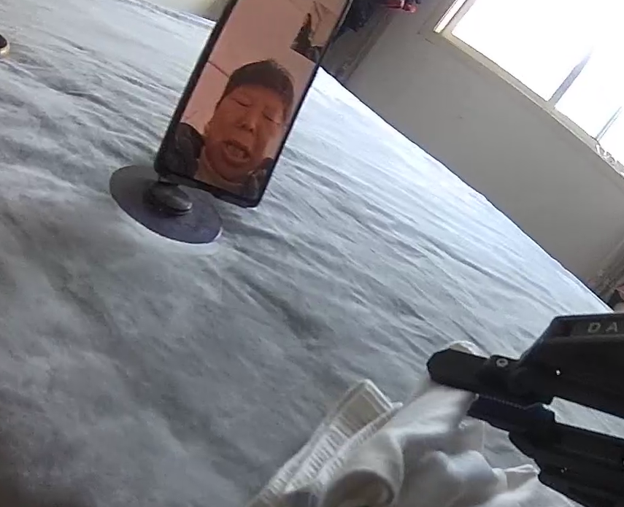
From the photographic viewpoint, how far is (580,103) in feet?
8.412

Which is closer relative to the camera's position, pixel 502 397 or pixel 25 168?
pixel 502 397

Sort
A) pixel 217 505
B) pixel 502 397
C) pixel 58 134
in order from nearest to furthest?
1. pixel 217 505
2. pixel 502 397
3. pixel 58 134

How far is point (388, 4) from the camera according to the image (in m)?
2.448

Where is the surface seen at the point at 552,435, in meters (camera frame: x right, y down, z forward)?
(0.112, 0.080, 0.224)

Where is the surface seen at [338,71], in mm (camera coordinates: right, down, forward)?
(131, -980, 2796)

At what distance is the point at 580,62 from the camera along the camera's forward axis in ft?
8.213

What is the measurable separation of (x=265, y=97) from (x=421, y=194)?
678 millimetres

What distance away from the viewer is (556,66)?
2.567 metres

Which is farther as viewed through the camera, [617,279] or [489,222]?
[617,279]

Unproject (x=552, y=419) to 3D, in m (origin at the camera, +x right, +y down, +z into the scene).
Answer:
(0.111, 0.073, 0.225)

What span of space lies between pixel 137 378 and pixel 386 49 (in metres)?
2.835

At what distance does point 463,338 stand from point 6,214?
0.386 m

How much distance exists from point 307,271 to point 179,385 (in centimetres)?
18.9

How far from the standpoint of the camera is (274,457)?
8.57 inches

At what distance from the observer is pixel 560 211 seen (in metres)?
2.527

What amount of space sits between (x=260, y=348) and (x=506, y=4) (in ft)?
9.528

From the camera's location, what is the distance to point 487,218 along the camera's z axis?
1319 millimetres

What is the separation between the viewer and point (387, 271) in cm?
50.3

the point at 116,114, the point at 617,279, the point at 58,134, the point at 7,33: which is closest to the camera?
the point at 58,134

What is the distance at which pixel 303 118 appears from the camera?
0.925 m

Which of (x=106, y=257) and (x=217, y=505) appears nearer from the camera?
(x=217, y=505)

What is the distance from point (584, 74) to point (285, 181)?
2.604 meters
